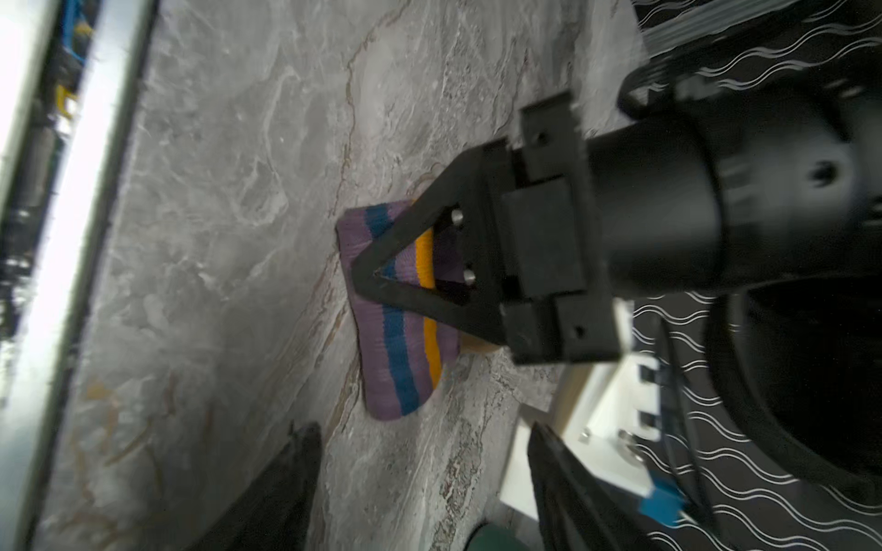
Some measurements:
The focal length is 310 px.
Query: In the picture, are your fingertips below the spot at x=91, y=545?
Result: no
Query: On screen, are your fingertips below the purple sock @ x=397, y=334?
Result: yes
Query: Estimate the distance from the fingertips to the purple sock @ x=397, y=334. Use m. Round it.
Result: 0.06 m
